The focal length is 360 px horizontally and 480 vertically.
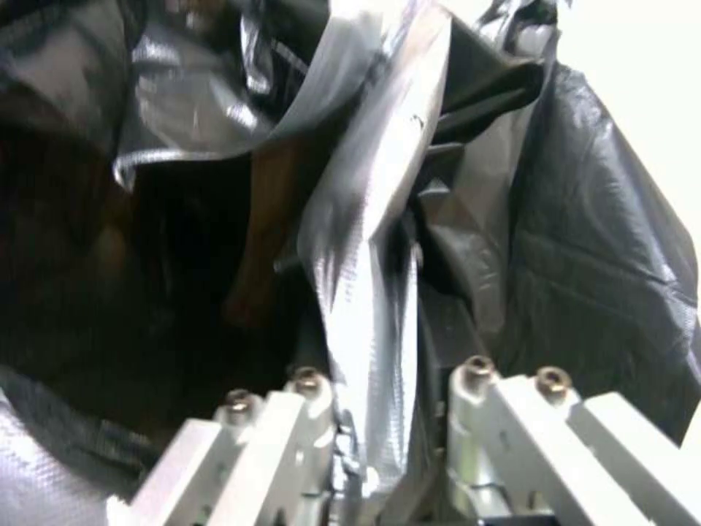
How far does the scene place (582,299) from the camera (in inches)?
9.15

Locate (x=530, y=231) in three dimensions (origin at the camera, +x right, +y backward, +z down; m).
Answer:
(0.123, -0.245, -0.018)

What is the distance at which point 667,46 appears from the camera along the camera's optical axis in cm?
23.1

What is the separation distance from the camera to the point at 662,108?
23.6 cm

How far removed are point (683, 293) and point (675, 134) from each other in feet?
0.273

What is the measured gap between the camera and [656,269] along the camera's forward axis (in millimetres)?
216

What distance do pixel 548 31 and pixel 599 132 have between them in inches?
2.34

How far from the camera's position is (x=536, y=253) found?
0.798ft

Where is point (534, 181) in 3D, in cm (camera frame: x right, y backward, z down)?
(12.4, -24.2, -4.4)

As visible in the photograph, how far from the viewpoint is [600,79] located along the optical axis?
24.8 centimetres

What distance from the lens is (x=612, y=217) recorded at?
0.739 ft

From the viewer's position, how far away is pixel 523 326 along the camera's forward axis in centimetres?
24.9

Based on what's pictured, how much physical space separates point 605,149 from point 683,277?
7.3 centimetres

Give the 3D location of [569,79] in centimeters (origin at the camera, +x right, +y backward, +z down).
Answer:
(14.2, -23.2, -9.3)

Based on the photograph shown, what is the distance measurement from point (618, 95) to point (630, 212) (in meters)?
0.069

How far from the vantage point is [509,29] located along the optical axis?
9.40 inches

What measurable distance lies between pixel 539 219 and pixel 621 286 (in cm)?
5.7

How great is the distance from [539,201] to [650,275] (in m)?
0.072
